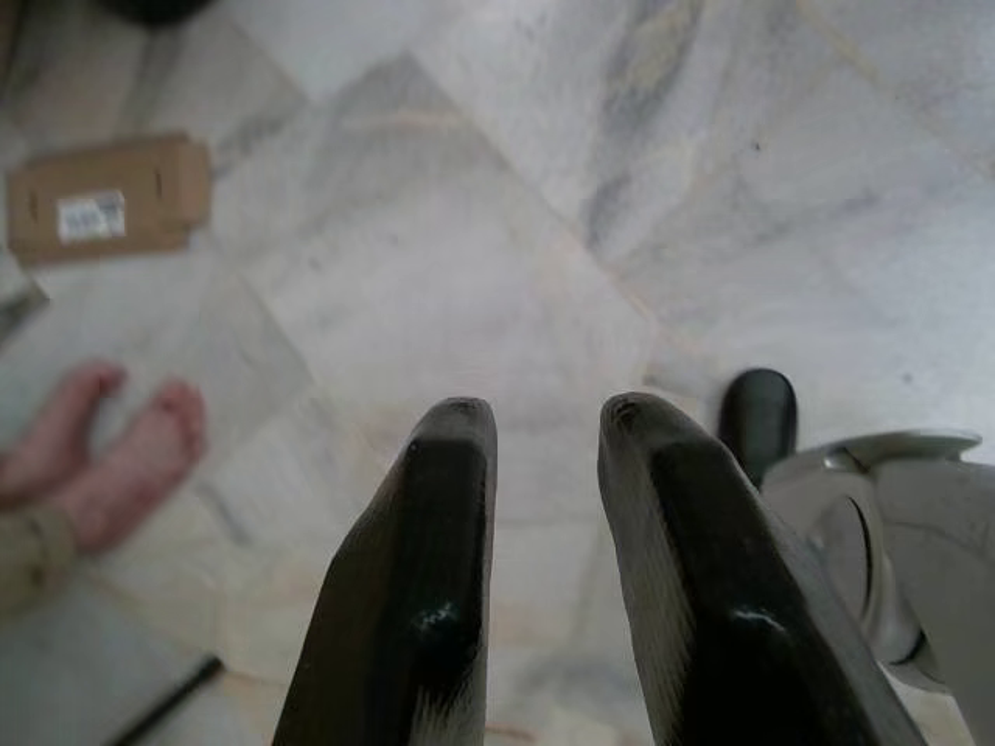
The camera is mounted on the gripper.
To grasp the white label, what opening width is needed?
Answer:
approx. 6.1 cm
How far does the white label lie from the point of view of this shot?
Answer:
approx. 81.3 cm
